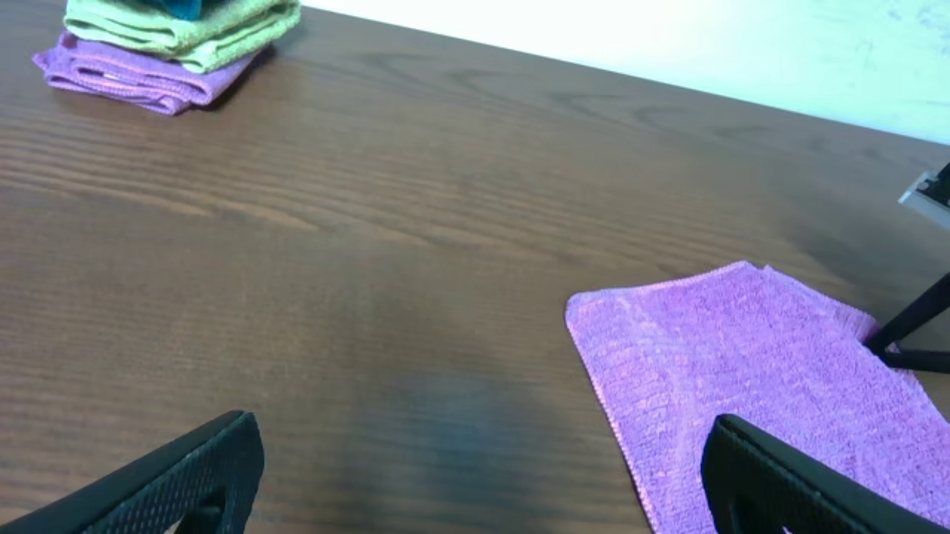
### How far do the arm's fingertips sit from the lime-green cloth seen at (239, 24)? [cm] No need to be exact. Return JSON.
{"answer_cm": 42}

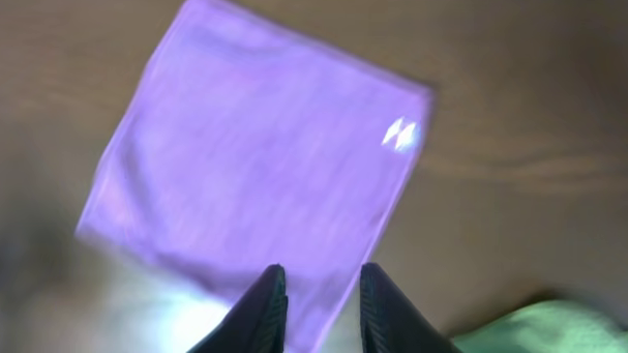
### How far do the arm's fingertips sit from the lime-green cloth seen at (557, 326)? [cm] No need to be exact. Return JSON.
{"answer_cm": 32}

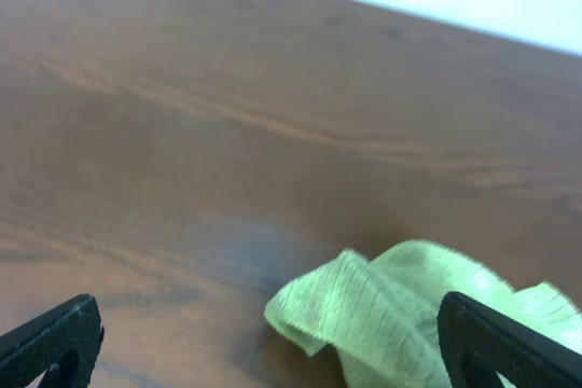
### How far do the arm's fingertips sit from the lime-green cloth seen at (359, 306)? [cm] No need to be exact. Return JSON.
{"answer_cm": 11}

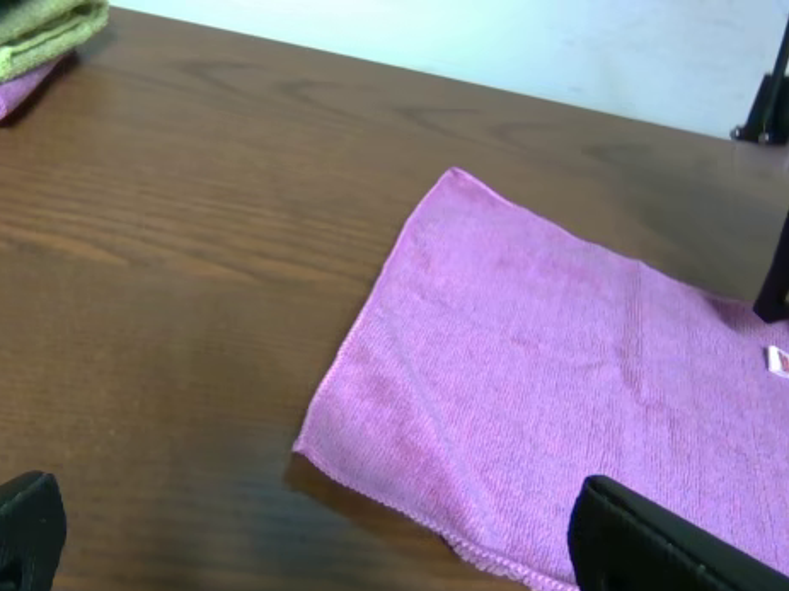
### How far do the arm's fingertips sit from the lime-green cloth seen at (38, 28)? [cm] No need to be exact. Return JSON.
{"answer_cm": 42}

